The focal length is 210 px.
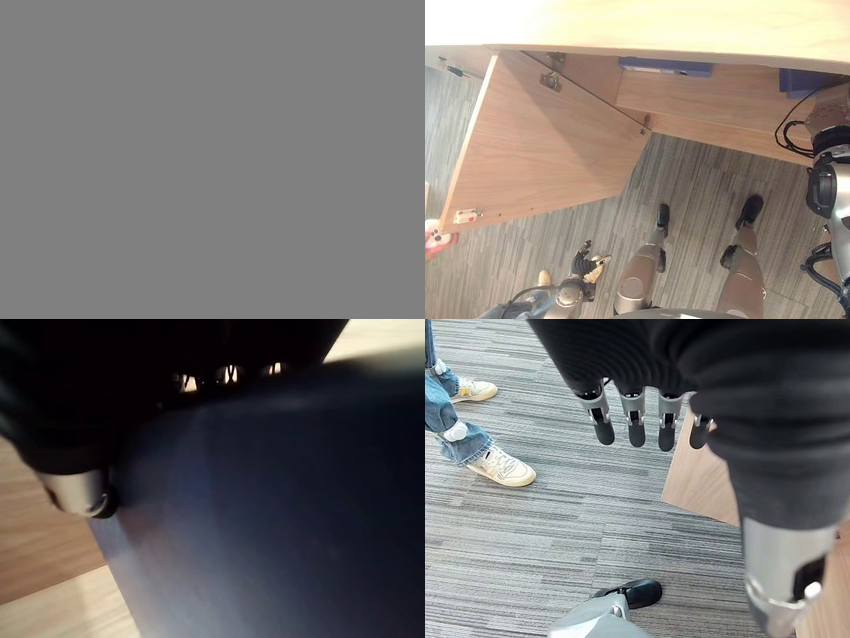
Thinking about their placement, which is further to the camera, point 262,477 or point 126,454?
point 126,454

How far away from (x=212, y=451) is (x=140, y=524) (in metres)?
0.062

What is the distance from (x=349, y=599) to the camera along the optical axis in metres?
0.061

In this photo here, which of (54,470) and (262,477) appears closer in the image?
(262,477)

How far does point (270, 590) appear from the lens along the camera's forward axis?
74 mm

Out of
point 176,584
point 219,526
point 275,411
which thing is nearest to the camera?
point 275,411

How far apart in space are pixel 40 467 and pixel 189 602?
0.096 m

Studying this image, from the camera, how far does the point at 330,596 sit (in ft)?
0.199

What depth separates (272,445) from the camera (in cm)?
5.1

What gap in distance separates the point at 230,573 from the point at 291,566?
38 mm

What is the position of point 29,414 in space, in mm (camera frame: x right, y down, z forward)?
(-50, -21, 60)

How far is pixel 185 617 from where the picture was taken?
122mm

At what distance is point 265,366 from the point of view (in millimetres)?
72

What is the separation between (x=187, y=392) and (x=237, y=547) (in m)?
0.052

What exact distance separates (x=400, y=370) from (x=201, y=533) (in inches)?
2.57

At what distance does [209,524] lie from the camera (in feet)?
0.237

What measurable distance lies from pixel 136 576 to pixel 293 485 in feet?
0.357

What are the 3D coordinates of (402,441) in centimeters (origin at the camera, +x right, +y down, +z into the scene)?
(3.5, -0.8, 3.6)

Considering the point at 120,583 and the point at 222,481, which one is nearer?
the point at 222,481

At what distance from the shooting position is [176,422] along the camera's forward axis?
68mm

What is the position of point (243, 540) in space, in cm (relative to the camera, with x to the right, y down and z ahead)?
(1.3, 1.6, 6.4)

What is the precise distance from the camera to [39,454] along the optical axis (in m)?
0.071

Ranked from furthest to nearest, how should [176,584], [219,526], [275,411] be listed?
[176,584], [219,526], [275,411]
